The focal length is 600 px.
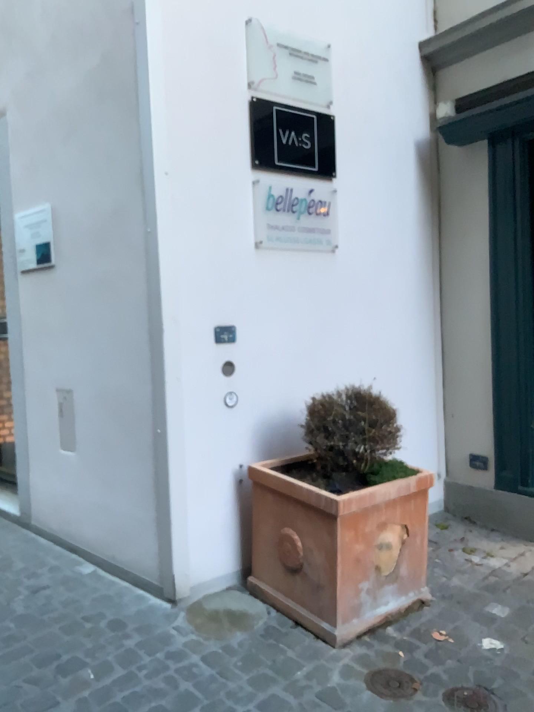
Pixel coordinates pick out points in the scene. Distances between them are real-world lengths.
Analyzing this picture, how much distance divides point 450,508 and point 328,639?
159cm

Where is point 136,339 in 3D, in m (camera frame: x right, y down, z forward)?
(-0.55, -0.04, 2.57)

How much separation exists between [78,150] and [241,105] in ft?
2.60

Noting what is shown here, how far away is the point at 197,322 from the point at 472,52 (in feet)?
7.06

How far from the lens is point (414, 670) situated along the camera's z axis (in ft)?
6.72

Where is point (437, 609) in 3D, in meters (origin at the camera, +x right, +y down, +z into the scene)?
(0.69, 1.06, 2.44)

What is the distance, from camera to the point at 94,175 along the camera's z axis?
8.88ft

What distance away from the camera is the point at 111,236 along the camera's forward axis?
8.73 ft

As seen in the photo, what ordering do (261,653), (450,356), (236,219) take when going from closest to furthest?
1. (261,653)
2. (236,219)
3. (450,356)

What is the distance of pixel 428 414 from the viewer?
356cm

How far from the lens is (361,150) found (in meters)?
3.12

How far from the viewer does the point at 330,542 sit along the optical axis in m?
2.18

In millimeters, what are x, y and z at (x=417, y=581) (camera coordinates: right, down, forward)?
(626, 963, 2479)

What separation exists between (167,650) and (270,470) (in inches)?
31.7

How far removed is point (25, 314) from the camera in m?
3.30

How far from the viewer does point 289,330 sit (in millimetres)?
2855

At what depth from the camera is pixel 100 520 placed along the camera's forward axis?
9.35 ft

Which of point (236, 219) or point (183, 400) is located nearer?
point (183, 400)

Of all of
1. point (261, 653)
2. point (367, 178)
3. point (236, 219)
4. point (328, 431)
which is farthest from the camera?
point (367, 178)

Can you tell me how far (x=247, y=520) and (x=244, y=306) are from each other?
0.94 metres

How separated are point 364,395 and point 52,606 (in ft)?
5.14

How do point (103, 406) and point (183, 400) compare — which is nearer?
point (183, 400)

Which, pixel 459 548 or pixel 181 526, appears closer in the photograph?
pixel 181 526
